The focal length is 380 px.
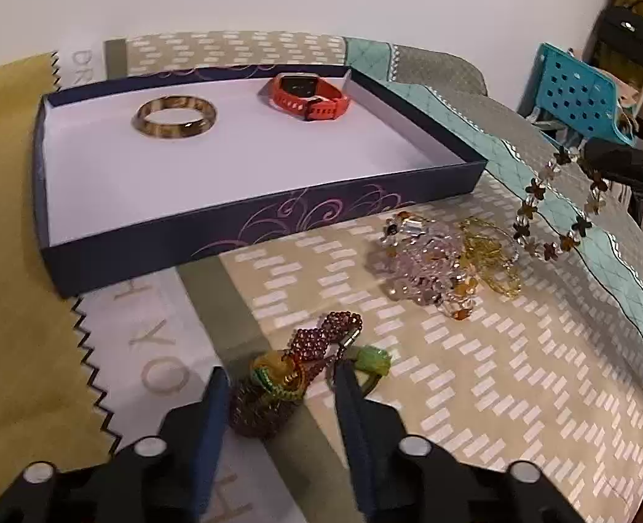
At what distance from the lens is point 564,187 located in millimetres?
371

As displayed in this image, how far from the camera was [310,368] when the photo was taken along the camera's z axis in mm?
145

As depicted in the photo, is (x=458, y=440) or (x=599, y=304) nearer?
(x=458, y=440)

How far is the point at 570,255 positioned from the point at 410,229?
16.1 centimetres

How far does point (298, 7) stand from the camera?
381 mm

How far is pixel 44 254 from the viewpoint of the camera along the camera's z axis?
0.385ft

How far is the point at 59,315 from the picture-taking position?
132 mm

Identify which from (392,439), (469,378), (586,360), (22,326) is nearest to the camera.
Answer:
(392,439)

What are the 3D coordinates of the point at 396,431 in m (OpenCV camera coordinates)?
(0.019, 0.041, 0.085)

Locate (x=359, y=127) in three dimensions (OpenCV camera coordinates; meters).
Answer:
(0.036, -0.118, 0.318)

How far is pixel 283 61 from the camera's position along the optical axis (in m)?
0.40

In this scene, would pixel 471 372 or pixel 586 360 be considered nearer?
pixel 471 372

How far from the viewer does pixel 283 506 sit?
107 mm

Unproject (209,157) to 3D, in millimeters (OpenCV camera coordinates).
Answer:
(-72, -69, 233)

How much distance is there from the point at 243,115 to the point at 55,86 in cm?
19.1

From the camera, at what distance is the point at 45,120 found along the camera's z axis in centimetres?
20.6

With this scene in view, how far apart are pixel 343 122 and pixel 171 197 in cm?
18.0

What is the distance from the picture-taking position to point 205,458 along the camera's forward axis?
73mm

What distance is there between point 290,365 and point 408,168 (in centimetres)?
20.4

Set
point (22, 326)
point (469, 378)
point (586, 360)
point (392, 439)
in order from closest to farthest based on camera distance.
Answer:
point (392, 439) < point (22, 326) < point (469, 378) < point (586, 360)

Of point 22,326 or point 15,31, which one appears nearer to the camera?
point 22,326

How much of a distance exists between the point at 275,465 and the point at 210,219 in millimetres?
105
